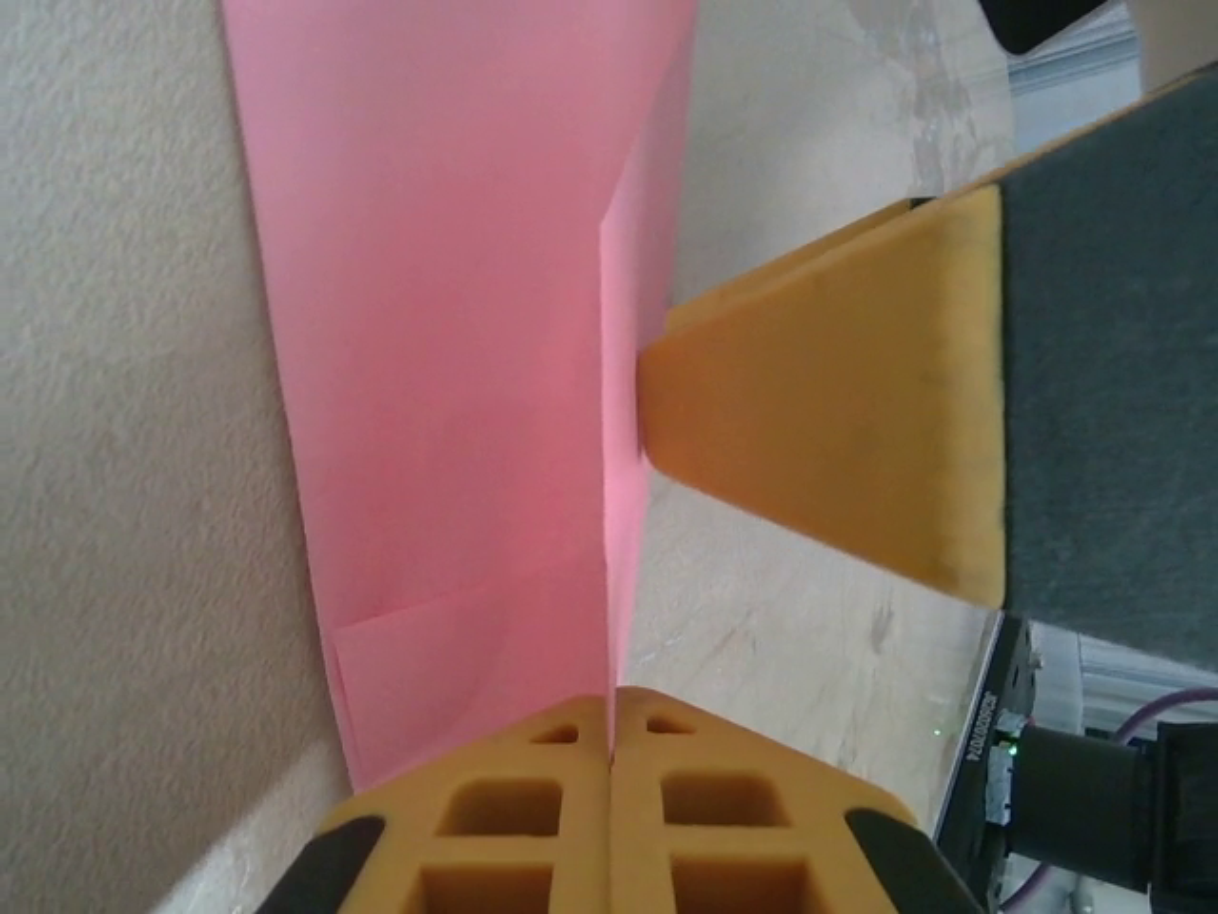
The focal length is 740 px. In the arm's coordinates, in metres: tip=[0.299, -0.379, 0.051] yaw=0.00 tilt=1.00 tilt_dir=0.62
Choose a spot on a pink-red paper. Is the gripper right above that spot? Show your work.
Pink-red paper: at (463, 160)
Going straight down, the gripper lands at: (468, 688)
Gap right in the picture ≈ -0.003 m
Gap up in the picture ≈ 0.078 m
Picture right, in the arm's axes = (cos(yaw), sin(yaw)) = (cos(0.00), sin(0.00)) = (1.000, 0.000)
Picture up, in the arm's axes = (-sin(yaw), cos(yaw)) = (0.000, 1.000)
Move = gap right × picture right + gap up × picture up = -0.003 × (1.000, 0.000) + 0.078 × (0.000, 1.000) = (-0.003, 0.078) m
New position = tip + move = (0.299, -0.379) + (-0.003, 0.078) = (0.296, -0.301) m
Length of the move = √((-0.003)² + 0.078²) = 0.078 m
Lined up (within 0.02 m)? 0.078 ≥ 0.02, so no
